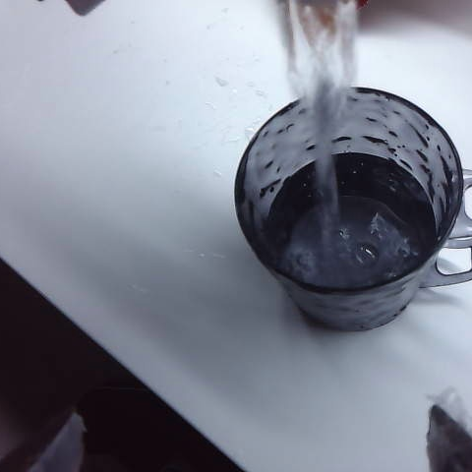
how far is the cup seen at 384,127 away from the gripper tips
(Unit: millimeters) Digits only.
121
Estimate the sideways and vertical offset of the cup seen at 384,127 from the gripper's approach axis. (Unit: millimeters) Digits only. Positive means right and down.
41, -26
